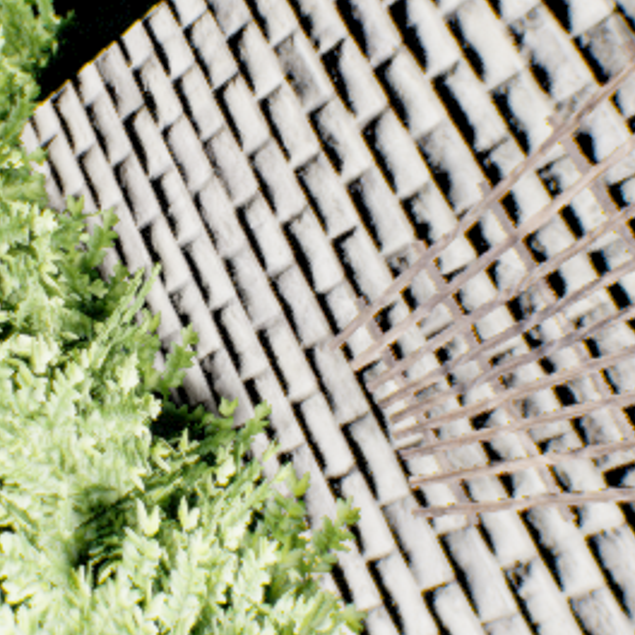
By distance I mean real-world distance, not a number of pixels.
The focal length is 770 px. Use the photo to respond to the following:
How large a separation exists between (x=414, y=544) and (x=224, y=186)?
4.08 ft

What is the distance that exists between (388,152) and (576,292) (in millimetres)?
643

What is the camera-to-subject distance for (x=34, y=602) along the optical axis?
1693mm

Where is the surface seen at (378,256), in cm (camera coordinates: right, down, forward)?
(16, -18, 234)

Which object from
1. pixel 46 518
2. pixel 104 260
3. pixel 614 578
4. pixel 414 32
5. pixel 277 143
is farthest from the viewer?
pixel 104 260

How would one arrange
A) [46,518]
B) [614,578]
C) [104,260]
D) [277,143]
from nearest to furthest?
[46,518] → [614,578] → [277,143] → [104,260]

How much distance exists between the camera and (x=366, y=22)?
2342mm

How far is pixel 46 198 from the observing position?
2.76 m

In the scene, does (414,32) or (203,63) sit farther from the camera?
(203,63)

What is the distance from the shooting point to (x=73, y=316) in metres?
2.33

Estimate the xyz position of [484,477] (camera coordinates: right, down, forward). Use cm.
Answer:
(44, 44, 225)

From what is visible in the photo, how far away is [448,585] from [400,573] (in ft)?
0.44

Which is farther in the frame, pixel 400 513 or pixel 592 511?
pixel 400 513

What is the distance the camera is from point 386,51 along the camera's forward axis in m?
2.32

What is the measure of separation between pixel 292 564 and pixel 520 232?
3.61 feet

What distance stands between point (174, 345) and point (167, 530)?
0.76 metres

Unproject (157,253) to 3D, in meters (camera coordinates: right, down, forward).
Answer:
(-0.56, -0.22, 2.60)

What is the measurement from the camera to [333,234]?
93.9 inches

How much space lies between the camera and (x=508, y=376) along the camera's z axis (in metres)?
2.22

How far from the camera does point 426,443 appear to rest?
7.45ft

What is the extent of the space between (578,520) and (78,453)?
1316mm

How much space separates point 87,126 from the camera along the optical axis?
270 cm

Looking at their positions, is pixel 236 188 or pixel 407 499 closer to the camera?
pixel 407 499
